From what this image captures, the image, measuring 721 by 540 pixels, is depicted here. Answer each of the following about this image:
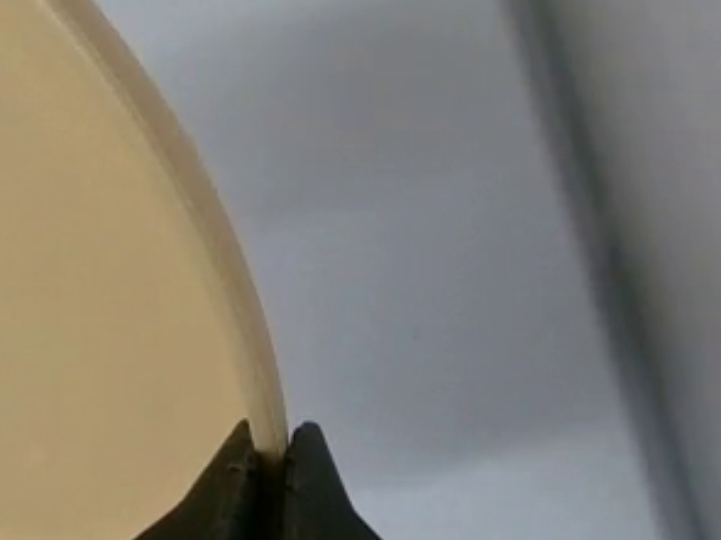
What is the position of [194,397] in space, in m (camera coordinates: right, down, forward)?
(-0.027, 0.021, 0.154)

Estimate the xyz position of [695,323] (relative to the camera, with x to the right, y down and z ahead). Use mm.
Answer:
(136, 22, 395)

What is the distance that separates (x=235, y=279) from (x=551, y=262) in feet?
0.950

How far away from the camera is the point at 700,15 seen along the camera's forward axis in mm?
378

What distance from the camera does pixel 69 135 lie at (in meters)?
0.142

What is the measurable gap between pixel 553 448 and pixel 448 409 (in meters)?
0.047

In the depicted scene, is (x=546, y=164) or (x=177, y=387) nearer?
(x=177, y=387)

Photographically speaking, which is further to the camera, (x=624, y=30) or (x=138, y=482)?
(x=624, y=30)

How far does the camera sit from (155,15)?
42.8cm

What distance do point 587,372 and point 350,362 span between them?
0.101 meters

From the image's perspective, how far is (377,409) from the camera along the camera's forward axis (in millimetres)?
411

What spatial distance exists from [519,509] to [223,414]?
0.918 feet

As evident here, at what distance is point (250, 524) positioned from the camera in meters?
0.100

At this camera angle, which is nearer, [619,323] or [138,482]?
[138,482]

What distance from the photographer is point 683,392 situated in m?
0.402

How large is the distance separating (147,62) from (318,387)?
0.532 feet

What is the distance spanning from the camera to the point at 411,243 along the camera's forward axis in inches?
16.45

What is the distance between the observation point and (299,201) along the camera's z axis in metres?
0.420

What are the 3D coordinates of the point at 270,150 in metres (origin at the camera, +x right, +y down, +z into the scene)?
(-0.040, -0.052, 0.422)

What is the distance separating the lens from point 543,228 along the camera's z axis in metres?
0.418

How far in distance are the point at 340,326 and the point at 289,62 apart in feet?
0.387
